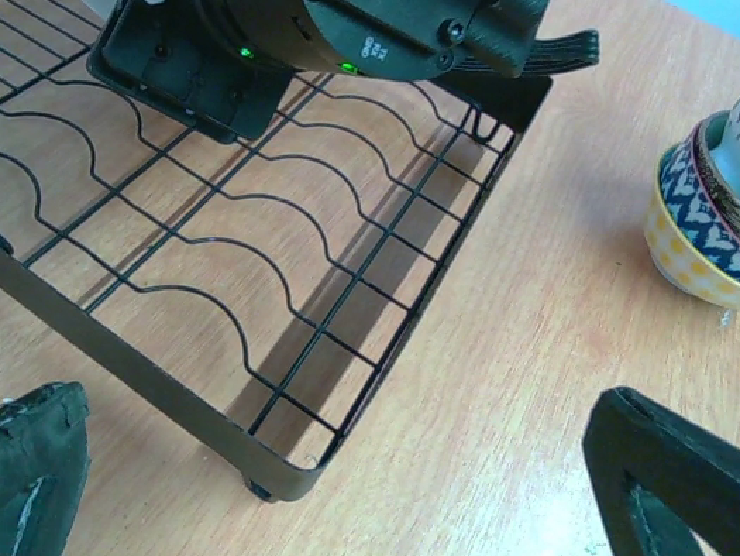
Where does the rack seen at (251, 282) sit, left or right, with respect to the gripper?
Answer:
Left
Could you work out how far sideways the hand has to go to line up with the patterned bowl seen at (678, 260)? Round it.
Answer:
Right 20 cm
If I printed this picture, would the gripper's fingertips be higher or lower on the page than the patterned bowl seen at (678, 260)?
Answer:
Lower
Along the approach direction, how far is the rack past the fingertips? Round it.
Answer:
Around 18 cm
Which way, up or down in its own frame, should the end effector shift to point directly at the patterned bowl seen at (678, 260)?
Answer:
Down
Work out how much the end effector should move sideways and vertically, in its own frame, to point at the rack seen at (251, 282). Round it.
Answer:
Left 5 cm, down 9 cm
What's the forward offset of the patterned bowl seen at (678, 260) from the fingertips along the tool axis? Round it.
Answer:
Around 21 cm
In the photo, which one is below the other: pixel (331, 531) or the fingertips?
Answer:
Pixel (331, 531)
